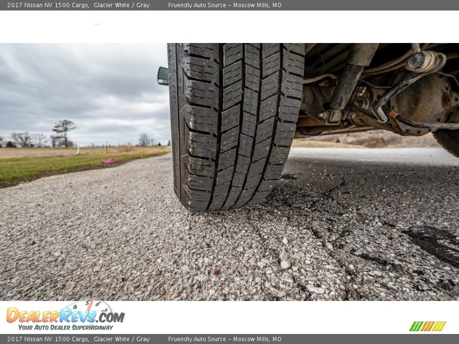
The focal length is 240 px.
Hey, which is nearer the camera, the tire seen at x=232, y=119 or the shock absorber?
the tire

